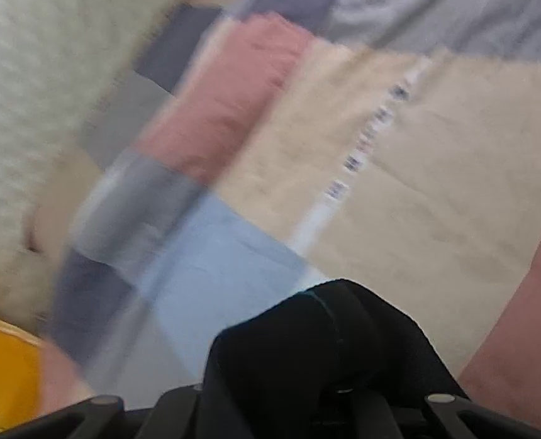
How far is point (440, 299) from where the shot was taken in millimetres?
300

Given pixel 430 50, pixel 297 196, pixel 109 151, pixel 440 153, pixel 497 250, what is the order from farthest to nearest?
pixel 109 151 > pixel 297 196 > pixel 430 50 > pixel 440 153 > pixel 497 250

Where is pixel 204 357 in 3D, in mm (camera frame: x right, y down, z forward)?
(-66, 139, 454)

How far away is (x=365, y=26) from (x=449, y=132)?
22.5 centimetres

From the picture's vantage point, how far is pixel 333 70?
1.723ft

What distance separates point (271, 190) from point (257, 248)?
0.073 m

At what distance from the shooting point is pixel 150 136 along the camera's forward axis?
63.2cm

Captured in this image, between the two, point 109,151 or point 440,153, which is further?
point 109,151

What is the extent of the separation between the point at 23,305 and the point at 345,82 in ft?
2.703

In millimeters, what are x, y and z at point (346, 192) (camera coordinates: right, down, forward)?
(70, -26, 427)

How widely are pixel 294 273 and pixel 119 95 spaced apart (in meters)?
0.573

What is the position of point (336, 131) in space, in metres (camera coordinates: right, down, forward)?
(0.069, -0.092, 0.480)

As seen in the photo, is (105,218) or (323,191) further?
(105,218)

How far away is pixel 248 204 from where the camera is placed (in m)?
0.546

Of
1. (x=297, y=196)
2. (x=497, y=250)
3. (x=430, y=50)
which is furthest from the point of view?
(x=297, y=196)

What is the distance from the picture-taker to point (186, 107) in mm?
612

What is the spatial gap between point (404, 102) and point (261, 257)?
21.0 centimetres

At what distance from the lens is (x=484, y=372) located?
0.813 feet

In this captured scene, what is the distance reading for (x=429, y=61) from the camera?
414 millimetres

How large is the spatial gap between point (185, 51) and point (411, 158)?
0.504 metres

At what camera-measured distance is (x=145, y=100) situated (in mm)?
754

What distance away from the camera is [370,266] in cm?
36.2
